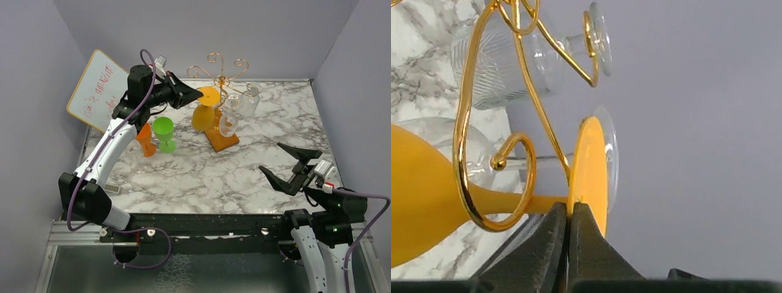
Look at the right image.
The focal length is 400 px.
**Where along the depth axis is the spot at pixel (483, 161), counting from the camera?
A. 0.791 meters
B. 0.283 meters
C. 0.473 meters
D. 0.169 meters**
B

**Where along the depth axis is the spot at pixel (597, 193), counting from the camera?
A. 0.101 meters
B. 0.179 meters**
B

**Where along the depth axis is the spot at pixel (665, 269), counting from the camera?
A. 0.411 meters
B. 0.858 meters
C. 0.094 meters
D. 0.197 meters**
B

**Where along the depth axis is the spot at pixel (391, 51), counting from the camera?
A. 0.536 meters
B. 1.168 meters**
A

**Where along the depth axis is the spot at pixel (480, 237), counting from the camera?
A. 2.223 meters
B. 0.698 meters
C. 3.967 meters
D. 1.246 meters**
B

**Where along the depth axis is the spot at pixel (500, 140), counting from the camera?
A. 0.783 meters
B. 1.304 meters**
A

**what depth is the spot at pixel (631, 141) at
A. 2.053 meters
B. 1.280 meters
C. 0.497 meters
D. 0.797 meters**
D

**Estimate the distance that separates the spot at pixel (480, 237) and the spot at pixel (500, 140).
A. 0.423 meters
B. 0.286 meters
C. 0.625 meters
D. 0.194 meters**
D

